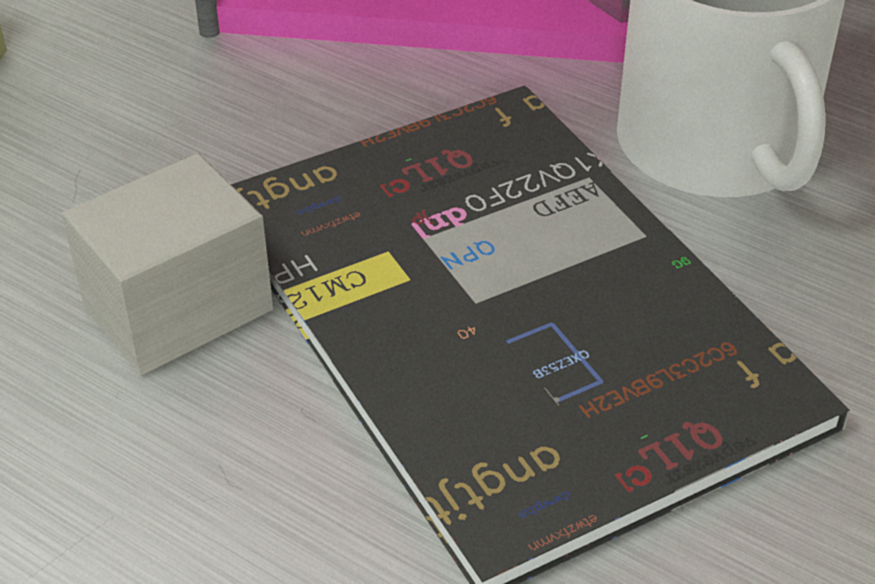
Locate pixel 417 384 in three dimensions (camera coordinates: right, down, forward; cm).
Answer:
(-0.7, 3.3, 52.6)

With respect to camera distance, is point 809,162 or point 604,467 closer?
point 604,467

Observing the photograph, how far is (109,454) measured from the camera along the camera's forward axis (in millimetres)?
518

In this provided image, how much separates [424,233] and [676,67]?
0.395 feet

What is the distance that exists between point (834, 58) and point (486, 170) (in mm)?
193

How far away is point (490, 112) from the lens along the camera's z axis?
2.104ft

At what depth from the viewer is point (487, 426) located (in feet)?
1.68

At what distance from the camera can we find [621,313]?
1.811 feet

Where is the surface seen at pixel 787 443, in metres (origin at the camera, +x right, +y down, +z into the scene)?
(0.123, 0.053, 0.515)

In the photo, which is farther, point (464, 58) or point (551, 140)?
point (464, 58)

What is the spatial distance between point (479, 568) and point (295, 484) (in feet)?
0.25

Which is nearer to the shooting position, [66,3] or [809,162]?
[809,162]

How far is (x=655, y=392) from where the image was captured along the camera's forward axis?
52.3cm

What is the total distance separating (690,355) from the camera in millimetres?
536

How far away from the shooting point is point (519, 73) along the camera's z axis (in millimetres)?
682

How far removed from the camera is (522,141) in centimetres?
62.7

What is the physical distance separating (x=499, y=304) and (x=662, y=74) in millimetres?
120

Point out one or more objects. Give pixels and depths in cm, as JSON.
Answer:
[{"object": "book", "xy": [526, 335], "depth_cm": 54.4}]
